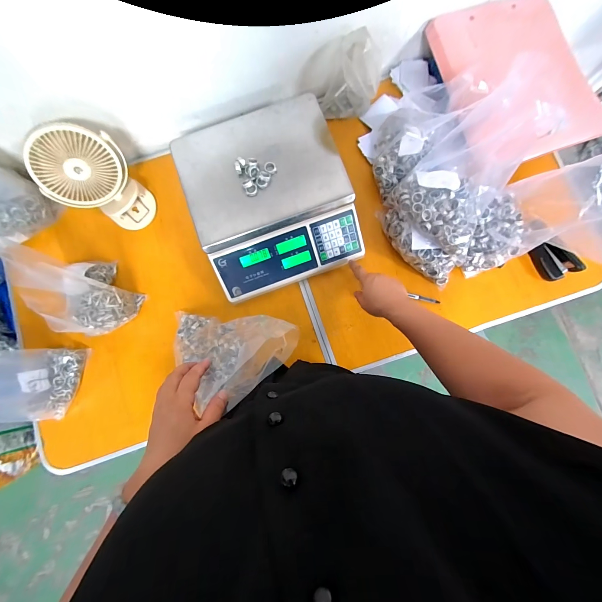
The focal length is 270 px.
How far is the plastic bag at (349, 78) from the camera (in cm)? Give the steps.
Edges: (365, 27), (327, 119)
Actual size ≈ 19.8 cm
Size in pixels = sqrt((365 - 327)^2 + (119 - 27)^2) = 100 px
Distance = focal length * actual size / size in pixels = 270 * 19.8 / 100 = 53.5 cm
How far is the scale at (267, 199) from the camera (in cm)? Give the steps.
Edges: (240, 115), (300, 281)
Actual size ≈ 33.8 cm
Size in pixels = sqrt((300 - 240)^2 + (281 - 115)^2) = 177 px
Distance = focal length * actual size / size in pixels = 270 * 33.8 / 177 = 51.6 cm
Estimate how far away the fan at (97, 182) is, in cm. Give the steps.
Edges: (22, 151), (156, 203)
Actual size ≈ 27.5 cm
Size in pixels = sqrt((156 - 22)^2 + (203 - 151)^2) = 144 px
Distance = focal length * actual size / size in pixels = 270 * 27.5 / 144 = 51.6 cm
